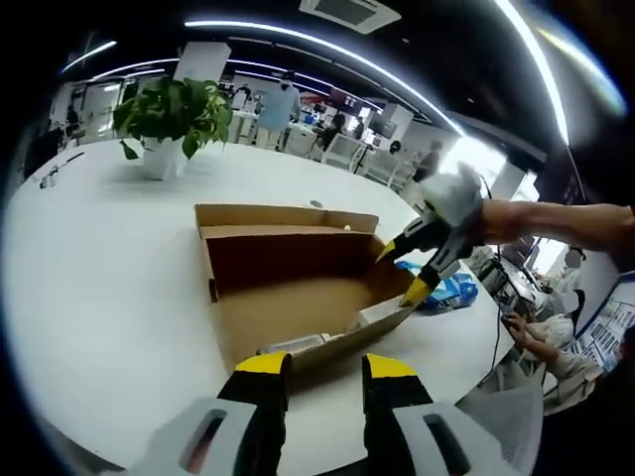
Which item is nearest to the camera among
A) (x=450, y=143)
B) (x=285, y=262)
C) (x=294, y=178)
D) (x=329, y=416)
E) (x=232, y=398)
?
(x=232, y=398)

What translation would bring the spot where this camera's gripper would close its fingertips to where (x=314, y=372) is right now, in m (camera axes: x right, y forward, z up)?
(-0.013, 0.107, -0.091)

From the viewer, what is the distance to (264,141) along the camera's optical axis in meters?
2.399

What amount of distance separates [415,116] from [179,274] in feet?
21.316

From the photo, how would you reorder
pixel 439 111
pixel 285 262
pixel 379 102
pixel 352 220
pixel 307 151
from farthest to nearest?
pixel 379 102 > pixel 439 111 > pixel 307 151 > pixel 352 220 > pixel 285 262

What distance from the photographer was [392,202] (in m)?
1.006

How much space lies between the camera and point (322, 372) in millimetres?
236

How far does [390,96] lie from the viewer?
162.50 inches

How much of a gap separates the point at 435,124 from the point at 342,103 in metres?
3.431

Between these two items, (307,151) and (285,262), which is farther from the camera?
(307,151)

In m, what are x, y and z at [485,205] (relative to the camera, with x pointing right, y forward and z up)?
(0.215, 0.217, 0.071)

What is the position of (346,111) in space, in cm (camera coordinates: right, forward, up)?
(30.8, 262.1, 224.8)

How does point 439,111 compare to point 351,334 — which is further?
point 439,111

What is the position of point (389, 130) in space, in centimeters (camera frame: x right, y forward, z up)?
(110.6, 306.9, 225.4)

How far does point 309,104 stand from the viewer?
4832 millimetres

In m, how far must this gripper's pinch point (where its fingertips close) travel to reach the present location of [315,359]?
0.102

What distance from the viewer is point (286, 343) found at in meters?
0.219

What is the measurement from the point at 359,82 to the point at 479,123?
3.196 m

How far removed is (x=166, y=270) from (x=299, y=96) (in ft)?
9.093

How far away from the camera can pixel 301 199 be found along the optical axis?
597 millimetres

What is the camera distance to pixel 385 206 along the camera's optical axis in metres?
0.886

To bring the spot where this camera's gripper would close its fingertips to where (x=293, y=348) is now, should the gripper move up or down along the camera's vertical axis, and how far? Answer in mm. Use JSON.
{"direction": "down", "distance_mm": 51}

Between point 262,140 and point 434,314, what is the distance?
282.8 centimetres

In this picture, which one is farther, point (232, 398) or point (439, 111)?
point (439, 111)

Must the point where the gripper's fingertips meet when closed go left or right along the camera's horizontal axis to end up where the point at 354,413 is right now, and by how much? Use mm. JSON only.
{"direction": "right", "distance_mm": 37}

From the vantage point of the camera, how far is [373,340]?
0.997ft

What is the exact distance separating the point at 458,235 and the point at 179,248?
0.421 m
